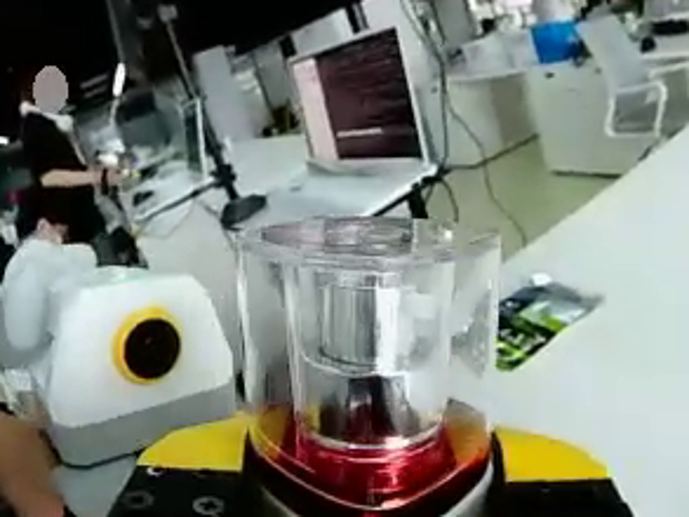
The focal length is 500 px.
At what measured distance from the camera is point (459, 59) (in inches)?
143.84

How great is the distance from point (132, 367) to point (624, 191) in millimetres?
841

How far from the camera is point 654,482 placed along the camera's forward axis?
29.1 cm

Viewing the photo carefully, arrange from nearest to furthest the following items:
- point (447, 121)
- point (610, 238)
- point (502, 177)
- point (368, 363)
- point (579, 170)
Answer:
point (368, 363), point (610, 238), point (579, 170), point (502, 177), point (447, 121)

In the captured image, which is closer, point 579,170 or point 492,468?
point 492,468

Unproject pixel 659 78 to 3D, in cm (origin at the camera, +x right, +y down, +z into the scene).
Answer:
(159.6, -87.7, 203.1)

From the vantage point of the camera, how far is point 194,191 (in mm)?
1416

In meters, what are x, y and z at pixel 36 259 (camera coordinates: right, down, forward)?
(-0.118, 0.004, 0.164)

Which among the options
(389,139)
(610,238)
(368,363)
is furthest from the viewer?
(389,139)

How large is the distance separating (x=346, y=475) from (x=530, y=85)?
3.163m

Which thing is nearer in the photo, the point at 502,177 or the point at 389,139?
the point at 389,139

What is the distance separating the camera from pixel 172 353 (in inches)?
6.54

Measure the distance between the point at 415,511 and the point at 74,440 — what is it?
0.402 feet

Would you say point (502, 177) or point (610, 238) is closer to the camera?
point (610, 238)

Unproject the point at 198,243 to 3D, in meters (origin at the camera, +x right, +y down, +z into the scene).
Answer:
(-0.527, -0.048, 1.749)

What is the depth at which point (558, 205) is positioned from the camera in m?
2.600

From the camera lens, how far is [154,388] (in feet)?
0.531

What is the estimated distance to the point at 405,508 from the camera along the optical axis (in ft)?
0.279

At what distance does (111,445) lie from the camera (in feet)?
0.504

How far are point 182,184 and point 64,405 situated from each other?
1.455m

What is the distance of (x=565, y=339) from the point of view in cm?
49.1

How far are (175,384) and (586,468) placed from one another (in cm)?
13.6

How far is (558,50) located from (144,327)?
10.141 ft
